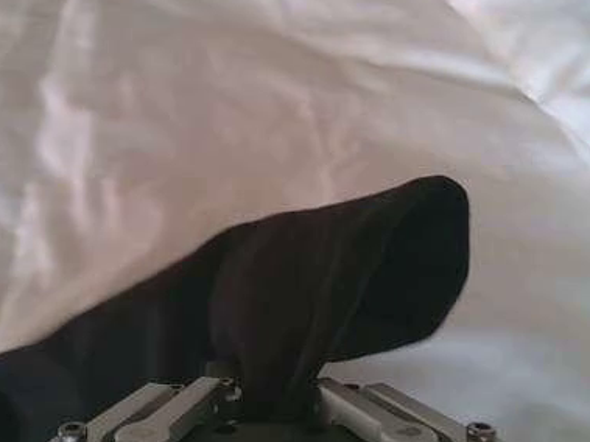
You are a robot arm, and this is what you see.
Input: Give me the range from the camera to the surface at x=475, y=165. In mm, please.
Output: Roughly 378 millimeters
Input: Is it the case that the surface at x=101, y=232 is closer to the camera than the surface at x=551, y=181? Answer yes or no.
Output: No
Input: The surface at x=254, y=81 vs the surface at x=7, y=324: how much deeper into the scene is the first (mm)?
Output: Roughly 132 millimeters
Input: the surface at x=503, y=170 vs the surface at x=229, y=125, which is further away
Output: The surface at x=229, y=125
